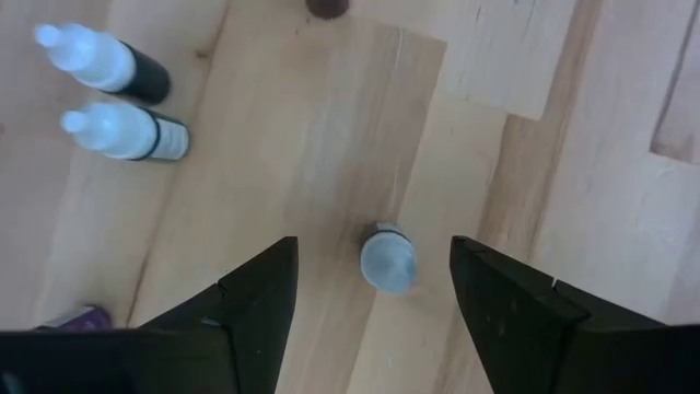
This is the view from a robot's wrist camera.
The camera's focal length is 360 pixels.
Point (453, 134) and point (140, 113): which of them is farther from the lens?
point (453, 134)
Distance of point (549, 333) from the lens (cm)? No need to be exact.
7
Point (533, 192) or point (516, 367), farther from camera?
point (533, 192)
